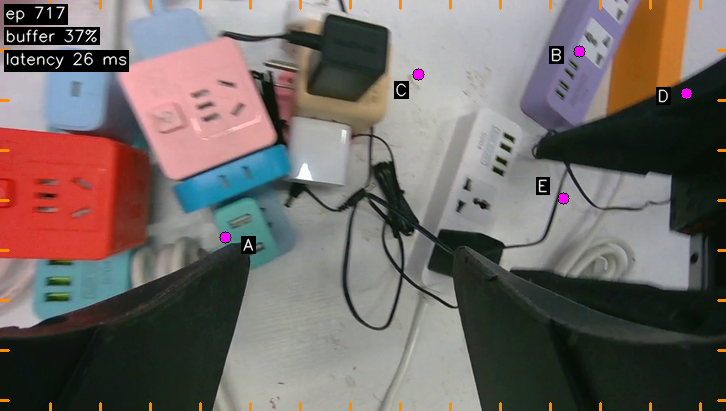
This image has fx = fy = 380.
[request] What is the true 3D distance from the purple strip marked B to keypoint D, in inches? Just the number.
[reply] 7.3
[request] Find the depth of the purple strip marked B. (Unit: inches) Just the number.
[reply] 13.3
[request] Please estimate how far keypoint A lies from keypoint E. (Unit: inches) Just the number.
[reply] 12.8
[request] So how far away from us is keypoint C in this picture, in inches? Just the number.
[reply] 13.0
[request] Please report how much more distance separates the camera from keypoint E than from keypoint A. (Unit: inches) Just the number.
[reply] 6.5
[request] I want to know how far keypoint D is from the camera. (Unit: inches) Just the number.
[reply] 7.0
